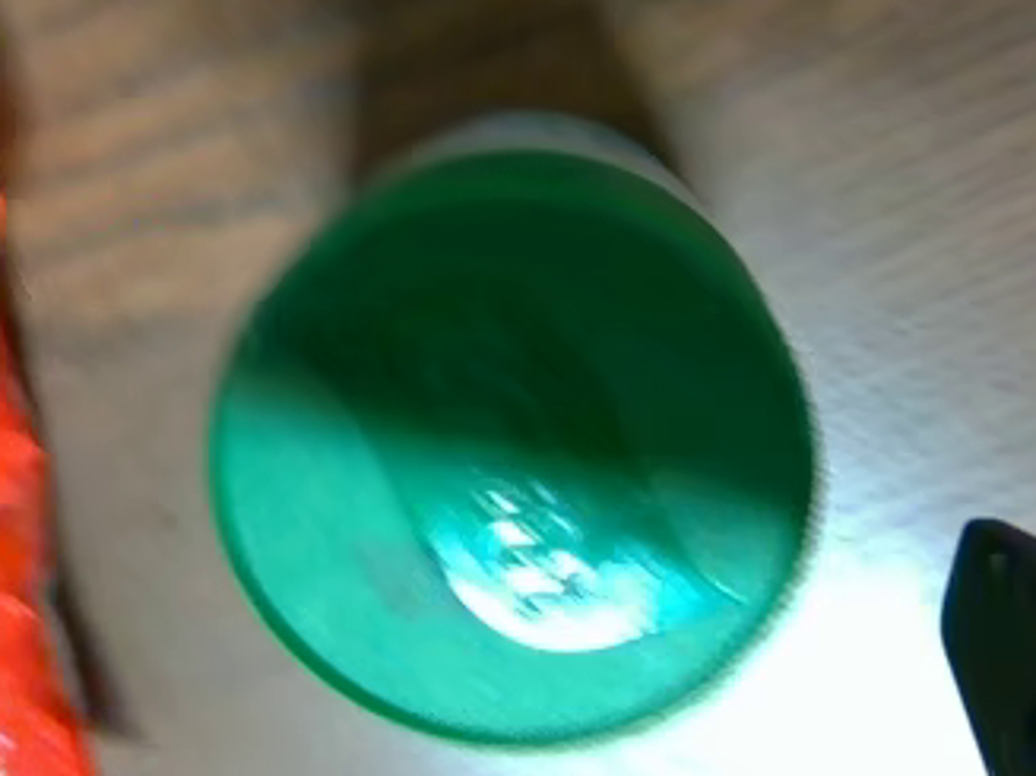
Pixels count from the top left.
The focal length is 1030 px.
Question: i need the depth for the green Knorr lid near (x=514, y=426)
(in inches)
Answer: 4 in

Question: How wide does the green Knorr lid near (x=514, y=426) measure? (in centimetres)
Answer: 6 cm

